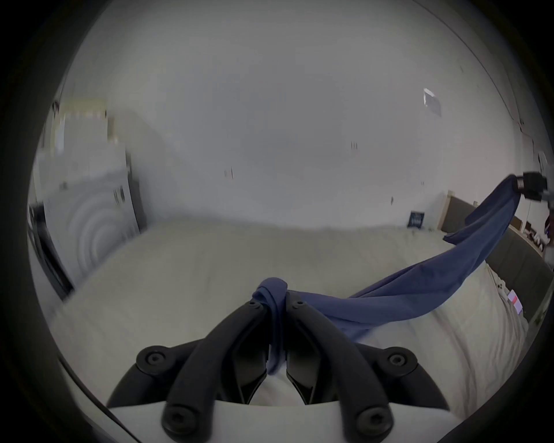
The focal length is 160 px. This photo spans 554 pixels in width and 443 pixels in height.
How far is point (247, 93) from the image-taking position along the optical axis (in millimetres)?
639

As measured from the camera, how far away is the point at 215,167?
2.568ft

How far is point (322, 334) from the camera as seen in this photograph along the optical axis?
0.06m

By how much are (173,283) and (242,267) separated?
230 millimetres

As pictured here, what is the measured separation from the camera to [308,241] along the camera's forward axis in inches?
27.99

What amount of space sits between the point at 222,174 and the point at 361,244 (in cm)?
77.1

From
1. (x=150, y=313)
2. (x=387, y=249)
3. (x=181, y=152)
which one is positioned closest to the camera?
(x=150, y=313)

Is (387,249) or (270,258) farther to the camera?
(387,249)

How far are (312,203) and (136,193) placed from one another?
1121 mm

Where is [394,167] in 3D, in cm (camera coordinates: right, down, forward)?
(71.2, -33.2, 79.4)

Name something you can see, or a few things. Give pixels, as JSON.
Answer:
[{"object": "blue shirt", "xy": [419, 278]}]

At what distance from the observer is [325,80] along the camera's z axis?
2.001 ft

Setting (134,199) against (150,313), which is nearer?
(150,313)

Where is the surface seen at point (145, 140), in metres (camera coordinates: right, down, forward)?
(-0.787, -0.484, 0.685)

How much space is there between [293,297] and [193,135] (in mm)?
909

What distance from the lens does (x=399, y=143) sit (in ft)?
2.40

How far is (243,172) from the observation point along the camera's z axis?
2.624 ft

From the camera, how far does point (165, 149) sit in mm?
721
